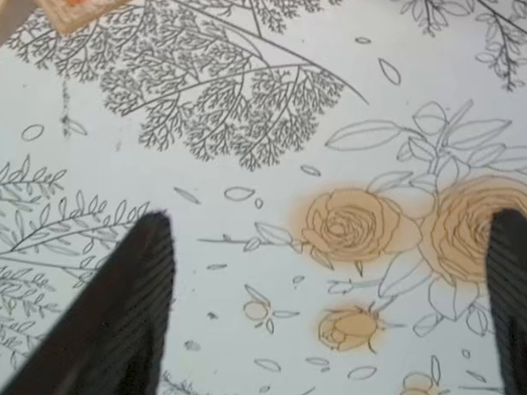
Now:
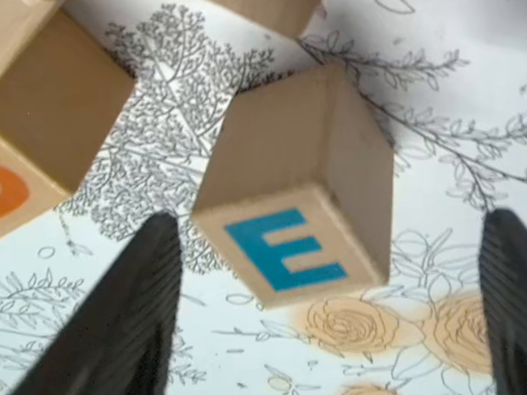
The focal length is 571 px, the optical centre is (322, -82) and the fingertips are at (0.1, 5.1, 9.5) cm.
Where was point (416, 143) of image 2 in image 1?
out of view
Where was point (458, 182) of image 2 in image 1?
[488, 44]
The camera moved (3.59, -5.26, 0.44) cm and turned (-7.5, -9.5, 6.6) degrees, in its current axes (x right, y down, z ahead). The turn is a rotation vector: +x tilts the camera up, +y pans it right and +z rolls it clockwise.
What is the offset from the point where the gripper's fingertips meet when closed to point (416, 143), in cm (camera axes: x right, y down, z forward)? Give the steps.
Same point in image 1: out of view, so can't triangulate
Estimated depth ≈ 13.0 cm
Right of the camera ≈ 2.1 cm
Down from the camera ≈ 4.8 cm
From the fingertips = (right, down, depth) − fingertips = (2.1, 4.8, 13.0) − (0.1, 5.1, 9.5) = (2.0, -0.3, 3.5) cm
If I closed now, would that point be between the fingertips? no
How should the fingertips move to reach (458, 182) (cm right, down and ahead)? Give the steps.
Same point in image 1: (488, 44)
Lens distortion: small
Without the rotation = (488, 44) rotated by (7.5, 9.5, -6.6) degrees = (603, -53)
Parallax in y = -53 − 182 = -235 px
Pixels from centre = -53 − (-82) = 29 px
Depth = (focal length × move down − pixels from centre × move ahead) / parallax = (571 × (-5.26) − 29 × 0.44) / (-235) = (-3003.46 − 12.76) / (-235) = -3016.22 / (-235) = 12.8 cm
Right of the camera ≈ 3.0 cm
Down from the camera ≈ 5.5 cm
From the fingertips = (right, down, depth) − fingertips = (3.0, 5.5, 12.8) − (0.1, 5.1, 9.5) = (2.9, 0.4, 3.3) cm
If I closed now, would that point be between the fingertips? no
